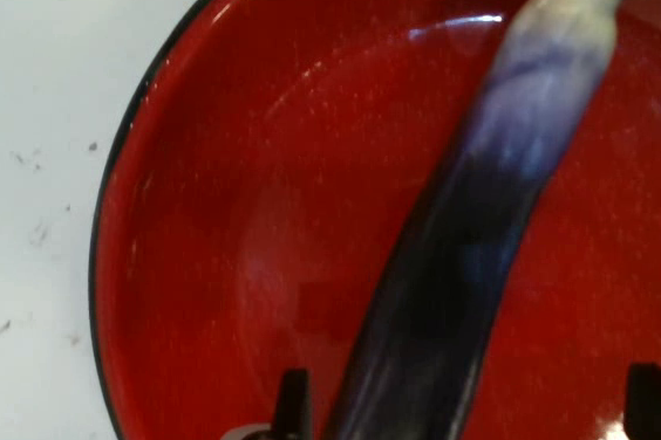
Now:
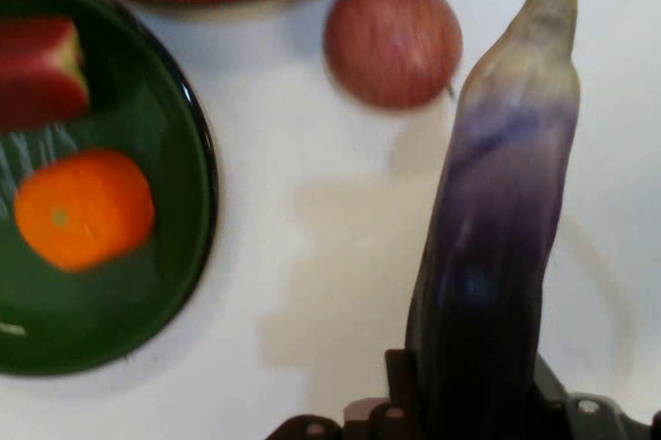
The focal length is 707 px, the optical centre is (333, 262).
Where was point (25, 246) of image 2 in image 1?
out of view
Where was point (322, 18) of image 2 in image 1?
out of view
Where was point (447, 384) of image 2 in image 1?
moved
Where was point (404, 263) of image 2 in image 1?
out of view
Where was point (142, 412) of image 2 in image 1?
out of view
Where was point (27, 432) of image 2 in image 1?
out of view
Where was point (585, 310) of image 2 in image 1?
out of view
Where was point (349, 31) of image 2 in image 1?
out of view
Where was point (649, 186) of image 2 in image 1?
out of view
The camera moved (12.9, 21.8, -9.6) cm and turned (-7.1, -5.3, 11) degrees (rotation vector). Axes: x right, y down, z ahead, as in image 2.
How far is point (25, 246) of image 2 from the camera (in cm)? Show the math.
In image 1: out of view, so can't triangulate
Estimated depth ≈ 40.1 cm
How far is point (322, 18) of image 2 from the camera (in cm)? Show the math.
In image 1: out of view, so can't triangulate
Estimated depth ≈ 35.9 cm
